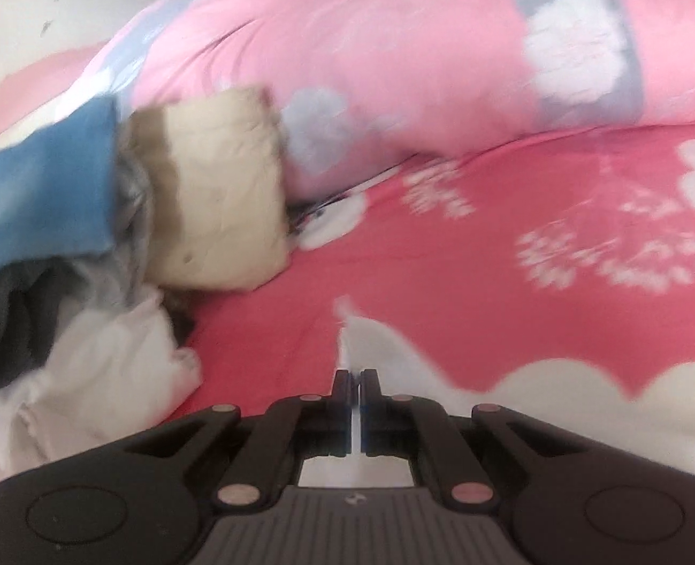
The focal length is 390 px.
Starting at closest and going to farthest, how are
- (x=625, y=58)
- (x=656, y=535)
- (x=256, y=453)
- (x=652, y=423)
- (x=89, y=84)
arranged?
1. (x=656, y=535)
2. (x=256, y=453)
3. (x=652, y=423)
4. (x=625, y=58)
5. (x=89, y=84)

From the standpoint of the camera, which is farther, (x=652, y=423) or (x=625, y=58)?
(x=625, y=58)

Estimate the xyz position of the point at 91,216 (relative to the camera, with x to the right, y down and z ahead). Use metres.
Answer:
(-0.232, -0.060, 0.307)

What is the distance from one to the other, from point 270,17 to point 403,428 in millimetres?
516

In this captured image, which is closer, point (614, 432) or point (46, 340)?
point (614, 432)

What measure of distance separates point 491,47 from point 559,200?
16.3 cm

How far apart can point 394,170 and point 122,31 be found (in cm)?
59.7

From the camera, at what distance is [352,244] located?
0.417 metres

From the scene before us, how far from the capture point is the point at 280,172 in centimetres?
43.1

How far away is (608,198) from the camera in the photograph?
0.322m

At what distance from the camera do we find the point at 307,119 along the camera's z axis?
410mm

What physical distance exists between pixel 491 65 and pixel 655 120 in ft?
0.731

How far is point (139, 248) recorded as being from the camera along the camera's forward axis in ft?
1.189

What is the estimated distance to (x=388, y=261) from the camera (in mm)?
376

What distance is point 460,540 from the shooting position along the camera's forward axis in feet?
0.158

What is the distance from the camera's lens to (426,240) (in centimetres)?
37.7

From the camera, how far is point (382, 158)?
0.437m

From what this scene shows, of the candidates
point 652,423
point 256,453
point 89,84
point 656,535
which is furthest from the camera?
point 89,84

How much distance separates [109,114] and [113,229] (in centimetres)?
12.4

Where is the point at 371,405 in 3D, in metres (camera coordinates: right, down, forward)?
(0.006, 0.030, 0.096)

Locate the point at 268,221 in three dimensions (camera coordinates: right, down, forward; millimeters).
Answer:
(-85, -66, 424)

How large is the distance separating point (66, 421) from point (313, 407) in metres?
0.310

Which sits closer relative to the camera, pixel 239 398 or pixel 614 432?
pixel 614 432
